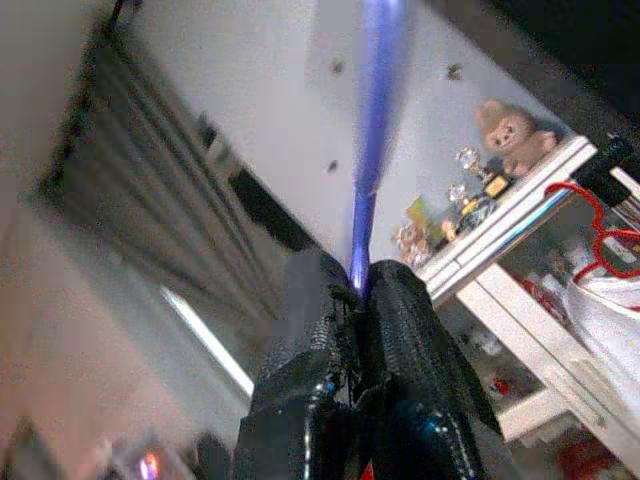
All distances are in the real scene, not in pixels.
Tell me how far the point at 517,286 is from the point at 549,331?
12.1 centimetres

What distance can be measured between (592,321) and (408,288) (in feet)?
1.878

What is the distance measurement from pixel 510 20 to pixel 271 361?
995 millimetres

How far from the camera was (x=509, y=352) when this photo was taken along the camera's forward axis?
1.014m

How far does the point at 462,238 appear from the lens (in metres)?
0.973

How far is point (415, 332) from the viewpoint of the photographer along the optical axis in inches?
2.67

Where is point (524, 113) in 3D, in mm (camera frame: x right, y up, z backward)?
(520, 310, -1025)

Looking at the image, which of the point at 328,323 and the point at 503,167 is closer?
the point at 328,323

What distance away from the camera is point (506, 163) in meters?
1.053

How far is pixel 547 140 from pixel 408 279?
1073 mm

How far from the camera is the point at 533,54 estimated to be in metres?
0.978

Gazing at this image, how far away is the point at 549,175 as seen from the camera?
0.832 m

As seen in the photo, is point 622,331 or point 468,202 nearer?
point 622,331

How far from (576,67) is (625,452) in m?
0.837

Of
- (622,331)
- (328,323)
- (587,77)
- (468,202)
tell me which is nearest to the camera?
(328,323)

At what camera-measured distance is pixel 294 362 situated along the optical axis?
2.54 inches

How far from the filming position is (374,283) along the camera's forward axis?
0.083 m

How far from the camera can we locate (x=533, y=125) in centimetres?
100.8

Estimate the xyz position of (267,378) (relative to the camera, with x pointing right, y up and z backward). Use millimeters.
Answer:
(-9, -24, -66)

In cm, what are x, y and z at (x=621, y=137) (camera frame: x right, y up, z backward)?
(33.8, 11.0, -45.2)

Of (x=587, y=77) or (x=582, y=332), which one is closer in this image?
(x=582, y=332)

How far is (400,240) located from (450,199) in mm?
213

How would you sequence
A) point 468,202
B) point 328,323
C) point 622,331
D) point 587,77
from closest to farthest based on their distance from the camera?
point 328,323
point 622,331
point 587,77
point 468,202
